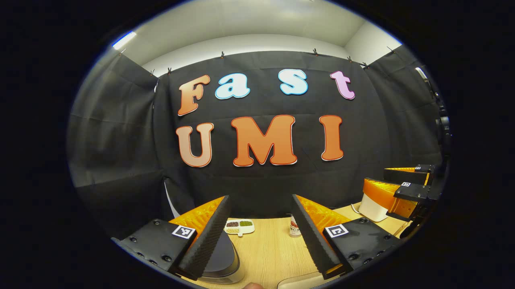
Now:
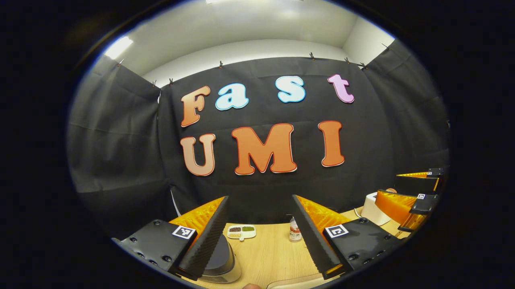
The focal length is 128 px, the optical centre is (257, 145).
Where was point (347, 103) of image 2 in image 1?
[347, 99]
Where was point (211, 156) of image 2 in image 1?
[209, 146]
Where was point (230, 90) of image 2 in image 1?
[231, 80]
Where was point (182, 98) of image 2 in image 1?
[180, 87]
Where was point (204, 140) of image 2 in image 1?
[202, 129]
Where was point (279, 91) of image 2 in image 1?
[281, 83]
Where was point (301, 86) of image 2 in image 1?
[304, 79]
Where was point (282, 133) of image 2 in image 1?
[283, 124]
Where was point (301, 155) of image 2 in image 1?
[302, 148]
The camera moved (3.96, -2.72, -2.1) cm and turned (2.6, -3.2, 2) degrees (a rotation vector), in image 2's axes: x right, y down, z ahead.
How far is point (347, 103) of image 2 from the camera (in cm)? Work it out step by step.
Same point in image 1: (347, 99)
Lens distortion: too large to triangulate
Depth ≈ 66.4 cm
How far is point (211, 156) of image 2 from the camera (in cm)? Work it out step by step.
Same point in image 1: (209, 146)
Lens distortion: small
Corrected for the turn = (209, 146) rotated by (-2.6, 3.2, -2) degrees = (217, 153)
Parallax in x = 217 - 211 = 6 px, too small to triangulate
Depth ≈ 81.7 cm
